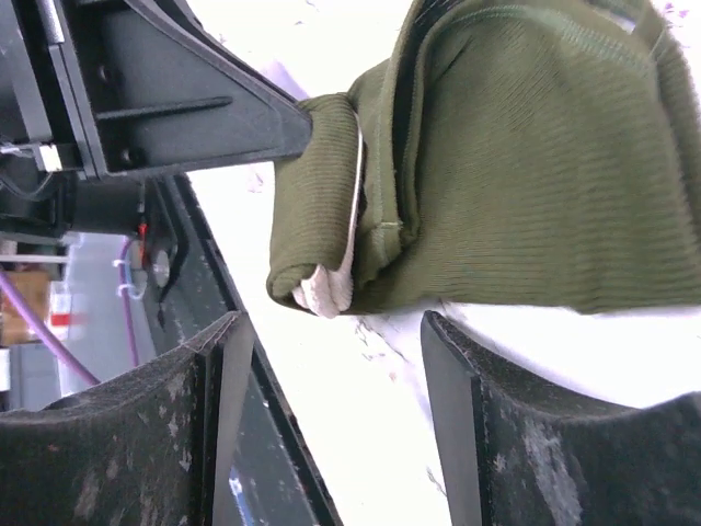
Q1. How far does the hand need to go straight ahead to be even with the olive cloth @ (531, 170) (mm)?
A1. 19

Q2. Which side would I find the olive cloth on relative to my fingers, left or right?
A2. right

